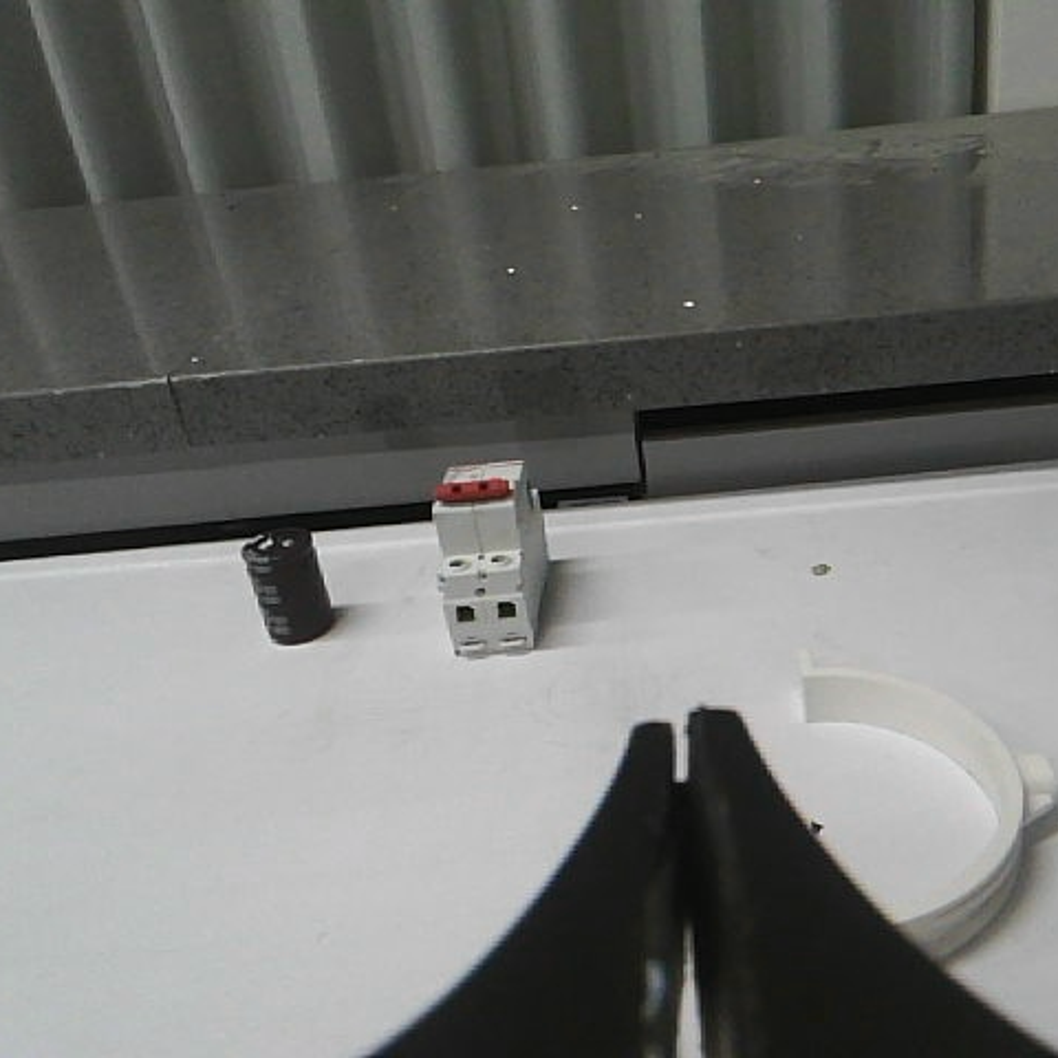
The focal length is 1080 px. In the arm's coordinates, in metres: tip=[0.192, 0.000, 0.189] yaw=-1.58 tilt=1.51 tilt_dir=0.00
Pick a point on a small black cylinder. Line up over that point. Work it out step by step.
Small black cylinder: pixel (289, 587)
Spot straight below the gripper: below the image
Gap right in the image ≈ -0.192 m
Gap up in the image ≈ 0.329 m
Image right, in the arm's axes = (cos(yaw), sin(yaw)) = (cos(-1.58), sin(-1.58)) = (-0.009, -1.000)
Image up, in the arm's axes = (-sin(yaw), cos(yaw)) = (1.000, -0.009)
Move = gap right × image right + gap up × image up = -0.192 × (-0.009, -1.000) + 0.329 × (1.000, -0.009) = (0.331, 0.189) m
Target = tip + move = (0.192, 0.000) + (0.331, 0.189) = (0.523, 0.189) m
Distance to move = √(0.331² + 0.189²) = 0.381 m
Already lined up (within 0.02 m)? 0.381 ≥ 0.02, so no
